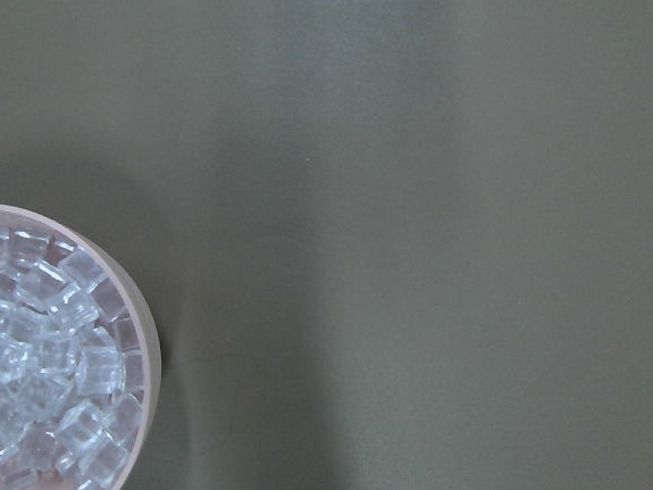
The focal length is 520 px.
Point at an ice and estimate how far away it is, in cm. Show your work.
Position in the image: (78, 264)
Opposite edges: (69, 256), (97, 284)
Span in pixels = √((97 − 69)² + (284 − 256)²) = 40 px
Actual span ≈ 2.3 cm
Depth = focal length × actual span ÷ span in pixels = 520 × 2.3 ÷ 40 = 29.9 cm
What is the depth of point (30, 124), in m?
0.396
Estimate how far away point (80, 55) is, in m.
0.392
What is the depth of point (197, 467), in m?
0.384
